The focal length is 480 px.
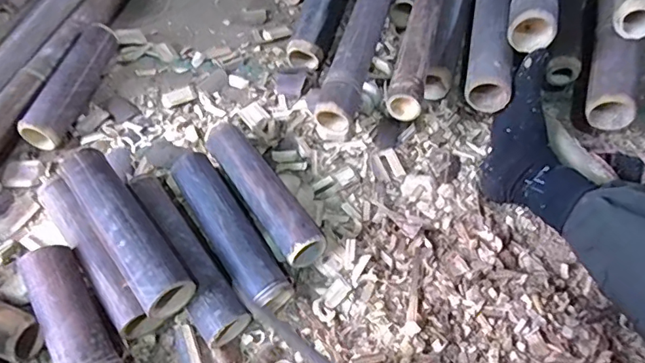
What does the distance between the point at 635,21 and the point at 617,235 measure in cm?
43.9

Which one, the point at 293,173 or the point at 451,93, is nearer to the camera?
the point at 293,173

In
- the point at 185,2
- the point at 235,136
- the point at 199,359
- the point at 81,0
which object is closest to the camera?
the point at 199,359

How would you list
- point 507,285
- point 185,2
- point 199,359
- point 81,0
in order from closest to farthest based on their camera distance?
point 199,359 < point 507,285 < point 81,0 < point 185,2

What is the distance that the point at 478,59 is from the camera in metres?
0.745

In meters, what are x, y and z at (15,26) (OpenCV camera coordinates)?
(-0.561, -0.283, 0.870)

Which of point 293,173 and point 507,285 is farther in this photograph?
point 293,173

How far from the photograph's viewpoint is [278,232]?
633 mm

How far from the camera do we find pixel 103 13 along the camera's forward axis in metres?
0.938

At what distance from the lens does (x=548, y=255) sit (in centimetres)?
69.7

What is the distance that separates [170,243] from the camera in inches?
24.34

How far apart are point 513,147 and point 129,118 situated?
630 mm

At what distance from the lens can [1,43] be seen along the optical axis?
84.2 cm

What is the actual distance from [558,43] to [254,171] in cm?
60.1

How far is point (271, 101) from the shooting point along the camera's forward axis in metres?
0.853

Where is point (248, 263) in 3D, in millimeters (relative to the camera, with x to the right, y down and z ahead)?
(-95, 105, 607)

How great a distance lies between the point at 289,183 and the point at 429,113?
0.940 ft

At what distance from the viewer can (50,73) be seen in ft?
2.662

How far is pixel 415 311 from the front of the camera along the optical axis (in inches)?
24.84

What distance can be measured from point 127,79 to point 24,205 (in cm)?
28.8

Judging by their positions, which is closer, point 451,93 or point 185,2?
point 451,93

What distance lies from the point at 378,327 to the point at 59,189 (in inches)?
18.62

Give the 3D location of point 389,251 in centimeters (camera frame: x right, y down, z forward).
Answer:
(9.6, 10.0, 67.9)
